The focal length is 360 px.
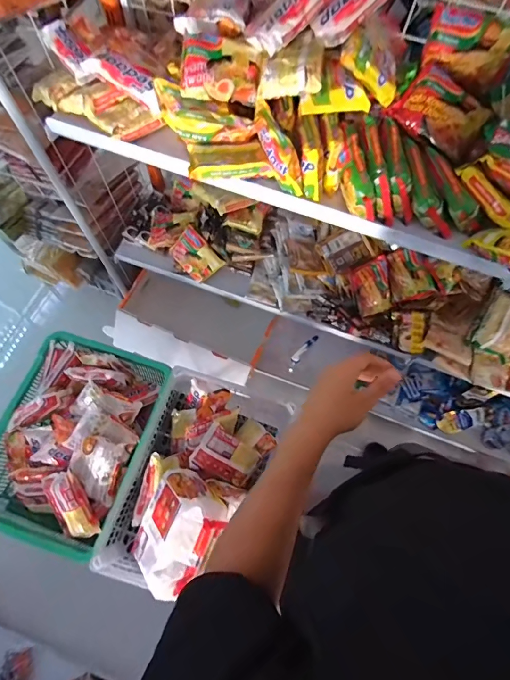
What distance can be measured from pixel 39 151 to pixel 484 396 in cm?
139.7

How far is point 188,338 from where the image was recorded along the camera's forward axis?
4.911 feet

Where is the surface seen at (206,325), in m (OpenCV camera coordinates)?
(-0.205, -0.061, 1.531)

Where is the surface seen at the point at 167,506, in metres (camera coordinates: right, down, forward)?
(-0.171, 0.323, 0.702)

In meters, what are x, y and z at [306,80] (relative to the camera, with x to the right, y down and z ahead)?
(0.077, -0.385, 0.535)

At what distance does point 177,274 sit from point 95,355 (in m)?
0.32

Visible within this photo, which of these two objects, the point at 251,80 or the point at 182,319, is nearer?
the point at 251,80

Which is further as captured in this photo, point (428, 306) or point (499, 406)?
point (499, 406)

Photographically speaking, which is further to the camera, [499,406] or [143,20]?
[499,406]

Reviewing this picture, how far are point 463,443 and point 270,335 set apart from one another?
2.496 ft

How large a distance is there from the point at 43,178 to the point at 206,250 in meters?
0.42

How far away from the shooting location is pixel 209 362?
1171mm

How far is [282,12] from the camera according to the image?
1.768 ft

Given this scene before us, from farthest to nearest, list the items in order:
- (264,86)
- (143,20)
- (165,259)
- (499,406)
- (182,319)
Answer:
(182,319) > (499,406) > (165,259) > (143,20) > (264,86)

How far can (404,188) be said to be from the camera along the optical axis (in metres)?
0.55

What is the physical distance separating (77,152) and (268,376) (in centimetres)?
84.7

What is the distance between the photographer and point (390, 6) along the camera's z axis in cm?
69.4

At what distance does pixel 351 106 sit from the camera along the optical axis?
56.4 centimetres

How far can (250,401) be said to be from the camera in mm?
985

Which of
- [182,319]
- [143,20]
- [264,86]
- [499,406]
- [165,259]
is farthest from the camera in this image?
[182,319]

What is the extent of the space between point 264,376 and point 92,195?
775mm

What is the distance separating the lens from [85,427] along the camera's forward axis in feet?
2.54

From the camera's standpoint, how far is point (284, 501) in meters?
0.38
